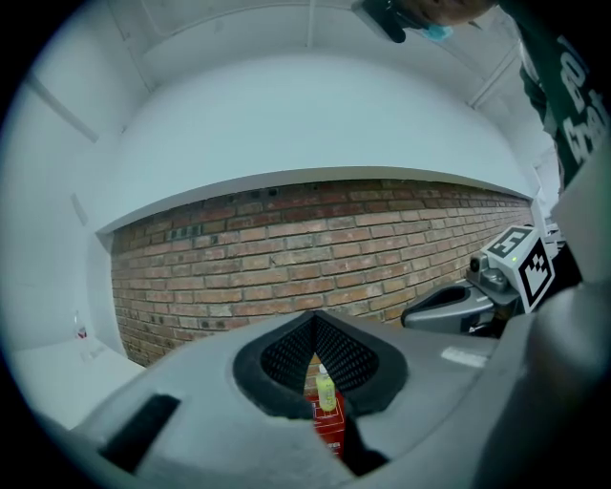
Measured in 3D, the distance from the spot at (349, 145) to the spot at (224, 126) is 54.2 cm.
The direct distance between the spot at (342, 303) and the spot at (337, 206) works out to 39.3 cm.
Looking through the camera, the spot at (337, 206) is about 59.2 cm away.
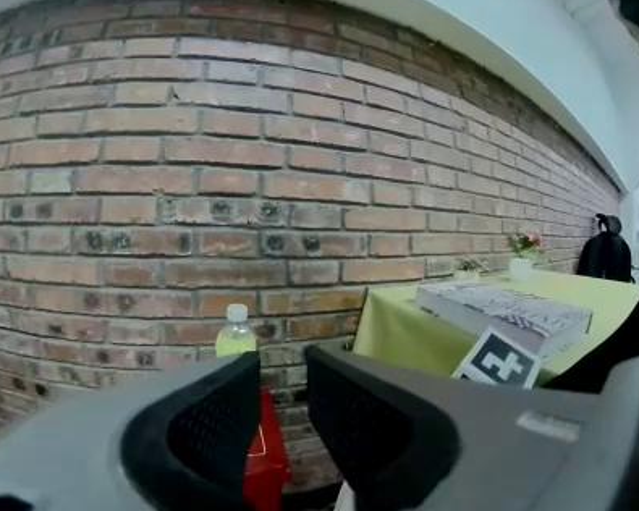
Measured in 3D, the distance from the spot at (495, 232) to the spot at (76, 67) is 119.7 cm.
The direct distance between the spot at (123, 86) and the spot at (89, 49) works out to 14.4 cm.
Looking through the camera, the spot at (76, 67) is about 25.9 cm away.
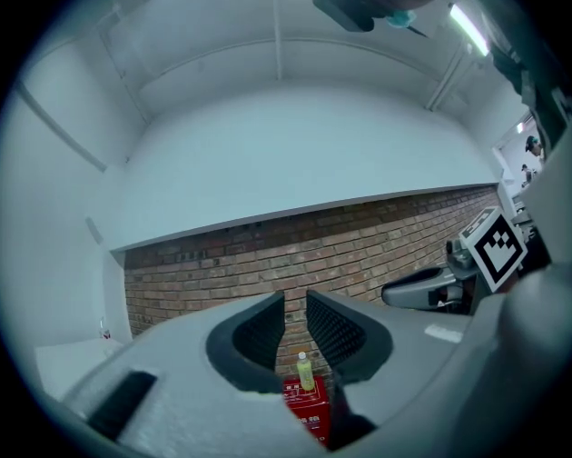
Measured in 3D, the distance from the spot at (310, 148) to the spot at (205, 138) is 75.8 cm.
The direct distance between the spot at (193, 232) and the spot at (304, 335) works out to 79.5 cm.
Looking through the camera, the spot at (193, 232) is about 66.7 cm away.
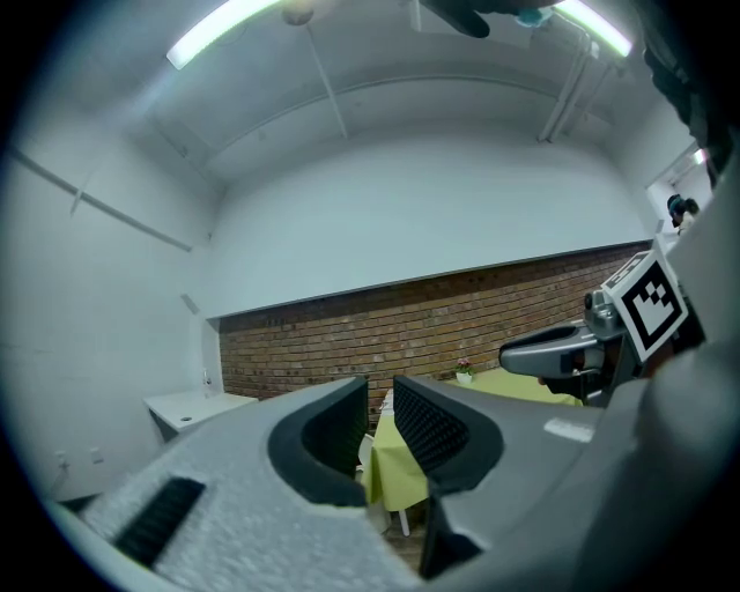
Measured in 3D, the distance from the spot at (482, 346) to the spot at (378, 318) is 72.2 cm.
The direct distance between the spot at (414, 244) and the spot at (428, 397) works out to 108.9 cm.
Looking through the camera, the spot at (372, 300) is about 120.4 cm away.
